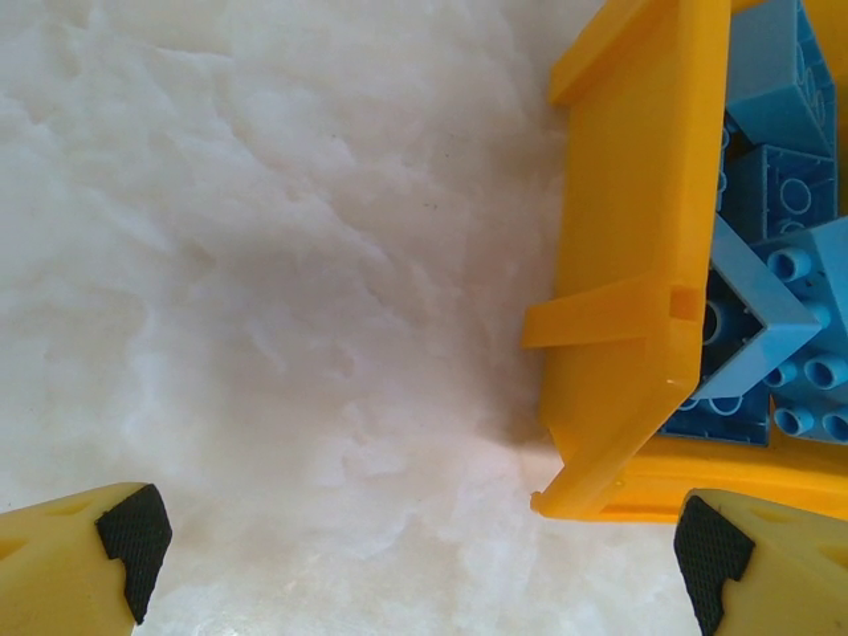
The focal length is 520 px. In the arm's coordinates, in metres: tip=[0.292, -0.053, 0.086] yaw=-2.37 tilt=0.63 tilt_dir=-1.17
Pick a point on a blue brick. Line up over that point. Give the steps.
Blue brick: at (782, 191)
Where the gripper would land: (358, 458)
Error right in the picture ≈ 0.144 m
Error up in the picture ≈ 0.093 m
Picture right, in the arm's axes = (cos(yaw), sin(yaw)) = (cos(-2.37), sin(-2.37)) = (-0.717, -0.697)
Picture up, in the arm's axes = (-sin(yaw), cos(yaw)) = (0.697, -0.717)
Move = error right · picture right + error up · picture up = 0.144 · (-0.717, -0.697) + 0.093 · (0.697, -0.717) = (-0.038, -0.167) m
New position = tip + move = (0.292, -0.053) + (-0.038, -0.167) = (0.254, -0.220) m
Length of the move = √((-0.038)² + (-0.167)²) = 0.171 m
Lined up before the move (within 0.02 m)? 0.171 ≥ 0.02, so no
